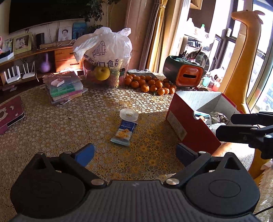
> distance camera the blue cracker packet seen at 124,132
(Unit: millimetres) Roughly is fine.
337
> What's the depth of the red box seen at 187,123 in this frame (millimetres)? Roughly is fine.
321
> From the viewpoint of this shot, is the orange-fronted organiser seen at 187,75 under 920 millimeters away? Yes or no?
Yes
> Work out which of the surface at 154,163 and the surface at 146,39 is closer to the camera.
surface at 154,163
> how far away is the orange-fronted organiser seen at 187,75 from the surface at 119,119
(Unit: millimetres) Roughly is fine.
432
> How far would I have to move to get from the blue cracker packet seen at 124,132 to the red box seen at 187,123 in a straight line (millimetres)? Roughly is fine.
172
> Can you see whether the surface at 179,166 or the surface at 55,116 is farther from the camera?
surface at 55,116
